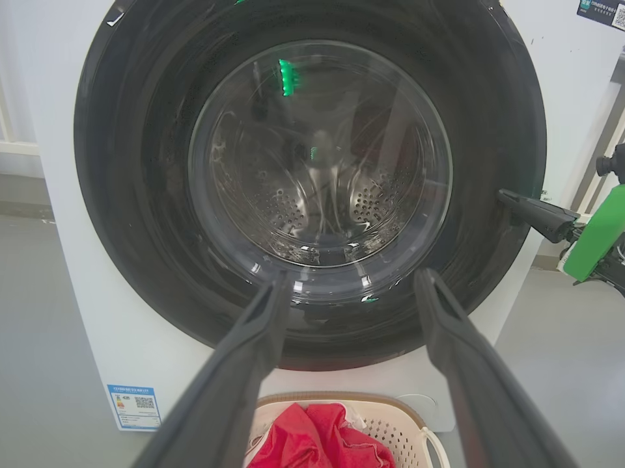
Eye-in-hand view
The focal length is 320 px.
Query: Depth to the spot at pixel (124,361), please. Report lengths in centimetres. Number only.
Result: 48.5
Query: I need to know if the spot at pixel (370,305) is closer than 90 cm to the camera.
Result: Yes
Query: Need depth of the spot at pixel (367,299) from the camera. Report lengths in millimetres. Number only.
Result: 435
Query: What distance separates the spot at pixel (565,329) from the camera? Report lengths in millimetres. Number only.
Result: 998
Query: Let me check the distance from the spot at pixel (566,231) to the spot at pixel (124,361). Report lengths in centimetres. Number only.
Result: 60.2
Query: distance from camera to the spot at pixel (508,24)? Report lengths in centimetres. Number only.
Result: 27.9
